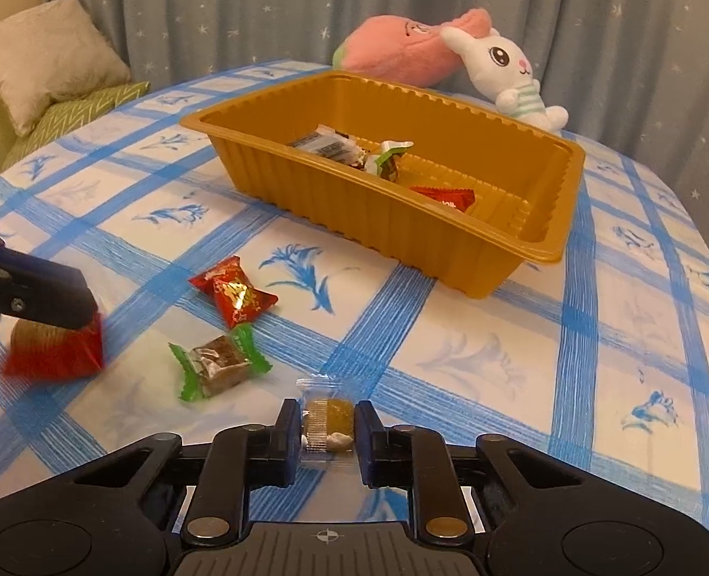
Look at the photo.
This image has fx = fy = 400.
(1) How far does the surface at (576, 163) lie from the point of view of this shot?
a) 61 centimetres
b) 28 centimetres
c) 41 centimetres
d) 90 centimetres
Solution: b
(2) Range to the surface at (266, 323)?
a) 21 centimetres
b) 13 centimetres
Solution: a
(3) How far away does the surface at (636, 223) sit from the point where this was shot?
a) 37 centimetres
b) 27 centimetres
Solution: a
